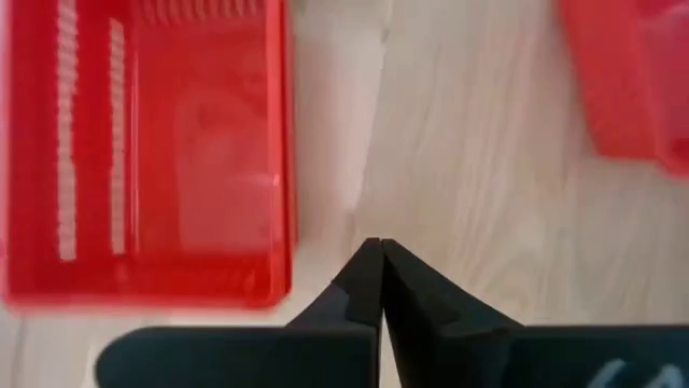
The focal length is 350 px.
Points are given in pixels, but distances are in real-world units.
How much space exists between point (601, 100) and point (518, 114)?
3.4cm

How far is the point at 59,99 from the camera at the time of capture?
0.17 meters

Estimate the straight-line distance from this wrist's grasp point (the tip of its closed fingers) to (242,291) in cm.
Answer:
6.7

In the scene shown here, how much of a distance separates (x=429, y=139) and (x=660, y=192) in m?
0.11

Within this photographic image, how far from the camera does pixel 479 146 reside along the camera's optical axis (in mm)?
177

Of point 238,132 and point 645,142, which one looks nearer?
point 645,142

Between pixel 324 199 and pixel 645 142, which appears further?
pixel 324 199

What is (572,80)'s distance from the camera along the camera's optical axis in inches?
6.81

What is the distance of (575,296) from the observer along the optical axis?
16.9cm

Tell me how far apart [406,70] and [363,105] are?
2.9 centimetres

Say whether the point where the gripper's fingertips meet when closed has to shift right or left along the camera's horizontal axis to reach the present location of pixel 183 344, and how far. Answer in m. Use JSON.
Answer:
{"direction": "left", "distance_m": 0.027}

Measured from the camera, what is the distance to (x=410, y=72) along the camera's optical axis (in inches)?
7.21

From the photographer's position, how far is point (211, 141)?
0.630 feet

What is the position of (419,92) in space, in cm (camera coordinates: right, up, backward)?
(3.8, 5.5, -18.2)

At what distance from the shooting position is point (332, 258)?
0.18 metres

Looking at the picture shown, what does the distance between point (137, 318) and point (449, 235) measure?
17.9 cm

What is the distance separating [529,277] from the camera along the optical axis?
0.17 metres

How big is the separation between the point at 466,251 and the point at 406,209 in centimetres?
3.7

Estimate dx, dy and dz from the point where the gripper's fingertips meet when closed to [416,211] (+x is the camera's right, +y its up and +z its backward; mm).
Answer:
(25, 12, -70)

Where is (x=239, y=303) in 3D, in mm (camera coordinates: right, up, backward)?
(-41, -40, -133)

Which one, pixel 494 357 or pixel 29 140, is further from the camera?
pixel 29 140

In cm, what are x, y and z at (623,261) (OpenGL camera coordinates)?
(13.4, -3.1, -16.7)

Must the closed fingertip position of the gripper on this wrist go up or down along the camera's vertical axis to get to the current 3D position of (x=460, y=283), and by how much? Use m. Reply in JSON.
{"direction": "down", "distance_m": 0.025}

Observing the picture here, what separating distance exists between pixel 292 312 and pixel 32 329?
15.9 centimetres

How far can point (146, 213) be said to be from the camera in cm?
19.5

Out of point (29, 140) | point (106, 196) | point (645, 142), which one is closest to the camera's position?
point (645, 142)

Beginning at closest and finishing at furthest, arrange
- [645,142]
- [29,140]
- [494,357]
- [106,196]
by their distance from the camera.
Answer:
[494,357] < [645,142] < [29,140] < [106,196]
